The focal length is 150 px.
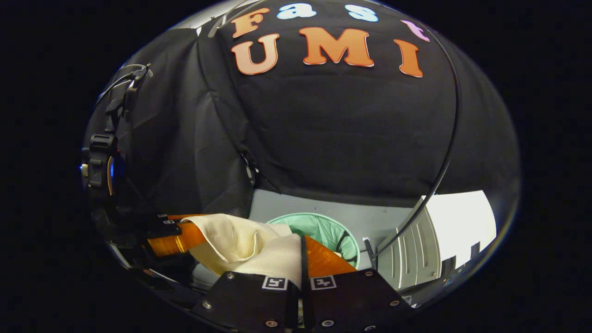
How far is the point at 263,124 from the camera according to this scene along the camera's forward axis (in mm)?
854

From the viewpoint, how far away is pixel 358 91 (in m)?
0.599

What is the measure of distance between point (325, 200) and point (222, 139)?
92.1 cm

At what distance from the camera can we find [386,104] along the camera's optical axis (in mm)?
594

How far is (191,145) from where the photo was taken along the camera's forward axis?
0.714m

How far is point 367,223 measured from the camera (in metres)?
0.968

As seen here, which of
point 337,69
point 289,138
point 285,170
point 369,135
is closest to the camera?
point 337,69

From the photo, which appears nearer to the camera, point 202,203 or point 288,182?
point 202,203

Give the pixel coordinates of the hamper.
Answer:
(319, 226)

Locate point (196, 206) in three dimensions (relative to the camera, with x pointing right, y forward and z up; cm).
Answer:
(-66.8, 79.0, -27.3)

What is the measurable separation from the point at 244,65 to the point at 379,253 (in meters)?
1.556

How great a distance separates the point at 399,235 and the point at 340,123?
0.726 meters

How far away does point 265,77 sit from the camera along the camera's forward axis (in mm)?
651

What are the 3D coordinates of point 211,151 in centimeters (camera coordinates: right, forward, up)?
(-54.4, 81.9, 13.7)

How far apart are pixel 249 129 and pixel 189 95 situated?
1.634ft

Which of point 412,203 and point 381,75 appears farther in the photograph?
point 412,203

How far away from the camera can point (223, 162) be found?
89.8 centimetres

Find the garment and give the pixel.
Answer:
(236, 240)

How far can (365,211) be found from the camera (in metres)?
1.047
